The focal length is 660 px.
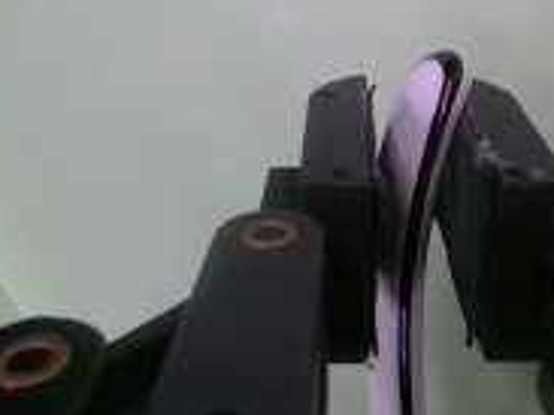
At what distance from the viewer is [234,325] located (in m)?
0.063

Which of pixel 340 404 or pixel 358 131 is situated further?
pixel 340 404

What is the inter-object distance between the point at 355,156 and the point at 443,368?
5.4 centimetres

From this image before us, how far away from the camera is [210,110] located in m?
0.161

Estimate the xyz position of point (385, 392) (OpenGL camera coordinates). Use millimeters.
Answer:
(15, -25, -91)

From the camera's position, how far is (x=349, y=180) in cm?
8.0

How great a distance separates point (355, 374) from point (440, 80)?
0.063 m

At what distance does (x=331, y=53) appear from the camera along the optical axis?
14.1cm

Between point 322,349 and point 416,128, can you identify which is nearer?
point 322,349

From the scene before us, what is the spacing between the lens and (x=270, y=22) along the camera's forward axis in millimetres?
152

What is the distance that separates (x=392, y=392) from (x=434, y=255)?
0.033 metres

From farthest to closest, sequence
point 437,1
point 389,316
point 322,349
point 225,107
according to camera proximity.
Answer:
point 225,107
point 437,1
point 389,316
point 322,349

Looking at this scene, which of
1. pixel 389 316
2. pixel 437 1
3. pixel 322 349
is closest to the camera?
pixel 322 349

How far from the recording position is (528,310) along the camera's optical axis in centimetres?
7.9

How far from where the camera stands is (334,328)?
84 millimetres

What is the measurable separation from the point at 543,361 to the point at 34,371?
56 millimetres

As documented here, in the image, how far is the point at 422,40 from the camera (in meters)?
0.128

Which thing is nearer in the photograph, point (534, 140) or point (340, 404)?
point (534, 140)

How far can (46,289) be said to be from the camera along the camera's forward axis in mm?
190

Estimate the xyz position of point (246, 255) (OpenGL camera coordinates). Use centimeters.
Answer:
(-0.3, -0.5, -7.3)

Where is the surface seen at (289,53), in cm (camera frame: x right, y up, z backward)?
(0.3, 3.5, -14.8)

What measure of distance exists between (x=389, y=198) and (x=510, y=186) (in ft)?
0.064

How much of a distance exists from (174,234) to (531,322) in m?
0.102
